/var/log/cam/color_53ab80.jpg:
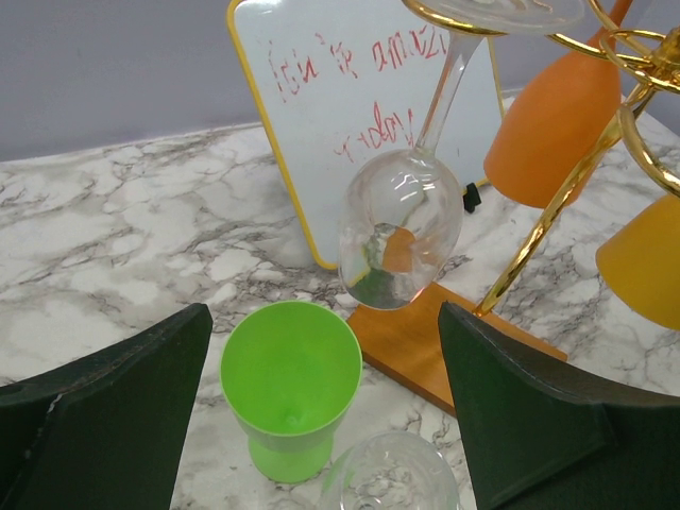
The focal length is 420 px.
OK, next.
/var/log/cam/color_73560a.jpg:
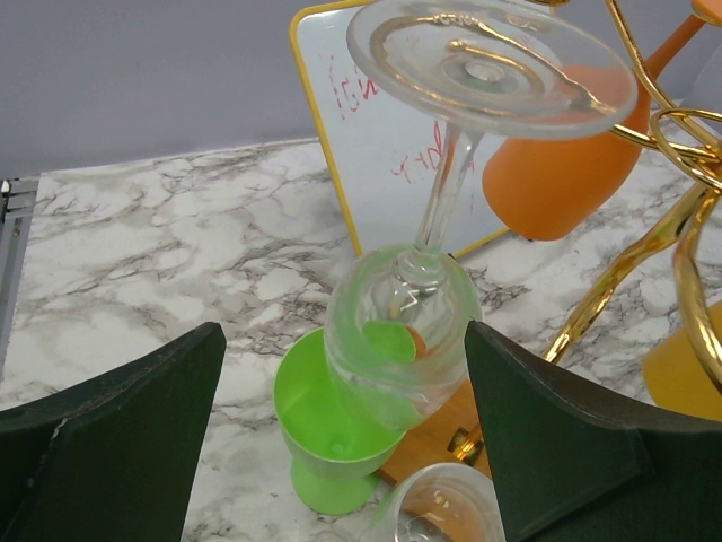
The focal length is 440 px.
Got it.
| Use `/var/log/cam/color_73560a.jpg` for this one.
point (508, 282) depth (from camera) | 0.527 meters |
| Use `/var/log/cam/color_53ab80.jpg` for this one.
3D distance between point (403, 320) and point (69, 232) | 0.398 meters |
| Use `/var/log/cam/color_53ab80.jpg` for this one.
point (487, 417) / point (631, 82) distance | 1.040 meters |
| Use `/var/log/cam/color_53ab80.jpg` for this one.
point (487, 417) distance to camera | 0.101 meters |
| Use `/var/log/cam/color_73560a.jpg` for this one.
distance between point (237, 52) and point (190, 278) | 0.289 meters |
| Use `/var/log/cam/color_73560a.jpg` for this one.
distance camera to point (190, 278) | 0.486 meters |
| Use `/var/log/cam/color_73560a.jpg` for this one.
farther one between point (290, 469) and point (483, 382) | Point (290, 469) |
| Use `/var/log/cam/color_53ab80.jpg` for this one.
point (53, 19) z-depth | 0.459 meters |
